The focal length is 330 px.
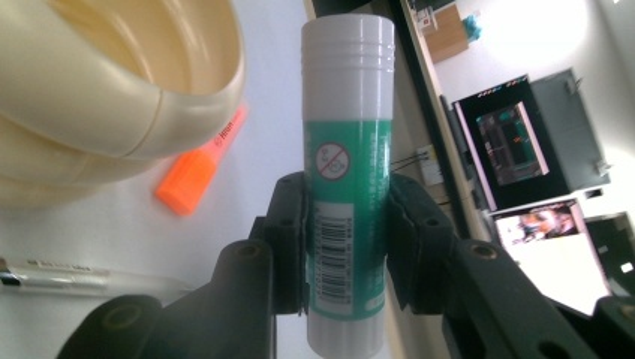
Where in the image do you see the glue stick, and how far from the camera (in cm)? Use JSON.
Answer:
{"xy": [346, 180], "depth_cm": 8.6}

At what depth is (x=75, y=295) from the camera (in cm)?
14.2

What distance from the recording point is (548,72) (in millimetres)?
4022

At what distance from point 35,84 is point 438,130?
4.026 ft

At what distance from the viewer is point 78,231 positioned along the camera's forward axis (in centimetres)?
15.0

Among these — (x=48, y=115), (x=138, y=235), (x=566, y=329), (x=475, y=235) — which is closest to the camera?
(x=566, y=329)

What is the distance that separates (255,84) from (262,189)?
10.8 centimetres

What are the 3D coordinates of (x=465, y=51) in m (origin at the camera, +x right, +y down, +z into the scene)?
(1.973, -1.703, 4.319)

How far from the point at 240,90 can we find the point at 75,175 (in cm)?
6.3

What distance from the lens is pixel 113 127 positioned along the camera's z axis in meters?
0.083

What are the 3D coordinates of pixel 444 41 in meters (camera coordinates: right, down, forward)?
(1.585, -1.725, 4.044)

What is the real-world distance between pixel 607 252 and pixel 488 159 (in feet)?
11.073

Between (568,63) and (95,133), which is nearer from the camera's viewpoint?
(95,133)

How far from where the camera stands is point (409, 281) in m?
0.075

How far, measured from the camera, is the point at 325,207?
0.090 m

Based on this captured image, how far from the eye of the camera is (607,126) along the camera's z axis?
3.817 m

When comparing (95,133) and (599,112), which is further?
(599,112)

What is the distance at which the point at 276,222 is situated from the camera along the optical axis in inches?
2.95
